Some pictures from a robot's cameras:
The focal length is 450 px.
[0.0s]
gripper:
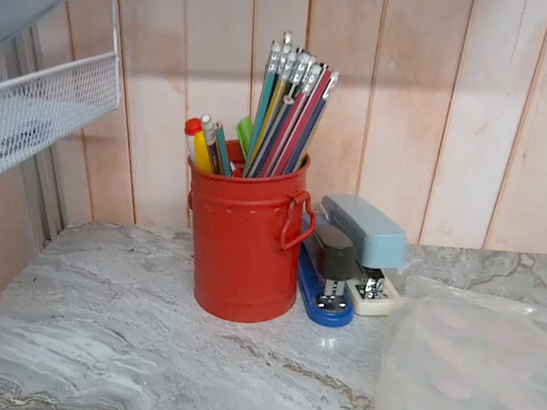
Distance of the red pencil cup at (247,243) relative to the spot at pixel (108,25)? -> 25.9 cm
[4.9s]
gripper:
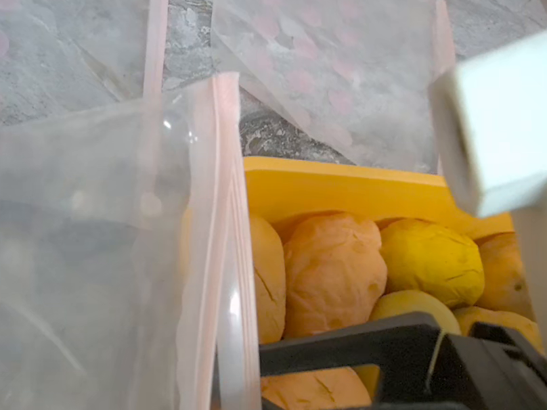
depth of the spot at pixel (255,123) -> 35.1 cm
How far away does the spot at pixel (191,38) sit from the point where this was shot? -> 35.9 cm
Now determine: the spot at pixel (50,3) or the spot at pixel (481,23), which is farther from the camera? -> The spot at pixel (481,23)
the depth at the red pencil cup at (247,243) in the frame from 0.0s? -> 32.9 cm
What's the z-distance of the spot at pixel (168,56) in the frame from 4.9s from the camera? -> 34.0 cm
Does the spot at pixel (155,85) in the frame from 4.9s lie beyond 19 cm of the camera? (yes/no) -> Yes
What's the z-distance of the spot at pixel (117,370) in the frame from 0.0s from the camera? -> 29.3 cm
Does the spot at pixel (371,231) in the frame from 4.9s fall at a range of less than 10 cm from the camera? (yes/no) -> No
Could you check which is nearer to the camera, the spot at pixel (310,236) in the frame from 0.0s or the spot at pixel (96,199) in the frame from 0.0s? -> The spot at pixel (310,236) in the frame from 0.0s
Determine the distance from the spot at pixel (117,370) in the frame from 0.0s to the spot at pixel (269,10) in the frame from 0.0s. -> 32.2 cm
